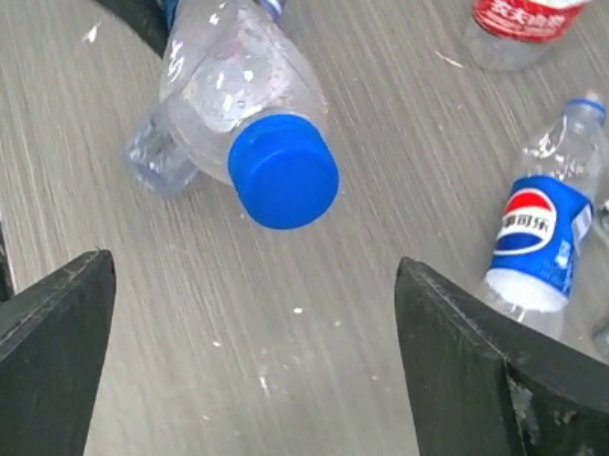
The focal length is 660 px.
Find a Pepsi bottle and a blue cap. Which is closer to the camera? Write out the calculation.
Pepsi bottle: at (546, 218), depth ≈ 43.6 cm
Blue cap: at (284, 172), depth ≈ 18.4 cm
Comparison: 18.4 < 43.6
Closer: blue cap
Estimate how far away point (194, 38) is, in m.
0.228
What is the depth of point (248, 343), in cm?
46.1
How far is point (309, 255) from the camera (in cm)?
48.1
